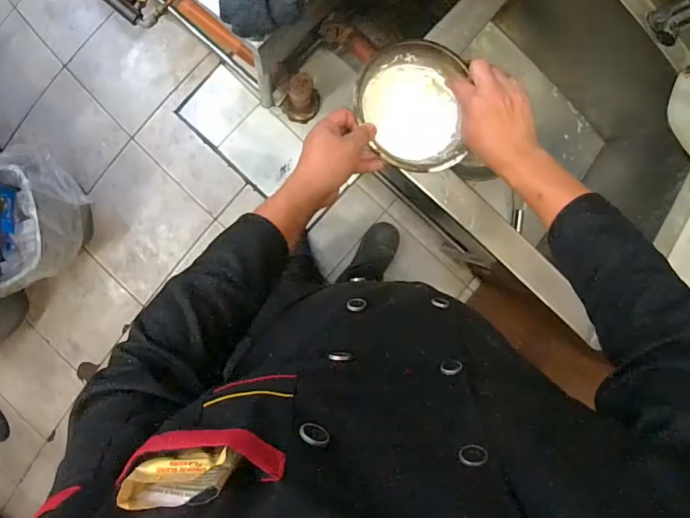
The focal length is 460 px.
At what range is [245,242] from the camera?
445 mm

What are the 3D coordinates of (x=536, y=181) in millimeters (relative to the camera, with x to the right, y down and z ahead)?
(200, -78, 449)

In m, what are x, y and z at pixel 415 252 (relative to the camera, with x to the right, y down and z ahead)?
(0.234, -0.022, 1.529)

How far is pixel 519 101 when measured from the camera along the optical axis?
47.1 cm

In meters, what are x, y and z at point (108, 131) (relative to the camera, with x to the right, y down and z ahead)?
(-0.809, -0.405, 1.371)

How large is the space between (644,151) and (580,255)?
0.789m

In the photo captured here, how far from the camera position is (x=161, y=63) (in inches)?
53.64

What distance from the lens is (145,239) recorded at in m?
1.428

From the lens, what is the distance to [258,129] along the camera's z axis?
1444 mm

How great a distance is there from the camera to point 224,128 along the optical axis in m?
1.421

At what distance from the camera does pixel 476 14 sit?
0.637 meters

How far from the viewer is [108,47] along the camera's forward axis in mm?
1329

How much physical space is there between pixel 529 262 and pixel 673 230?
1.100 feet

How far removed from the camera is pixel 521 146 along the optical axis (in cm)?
46.4
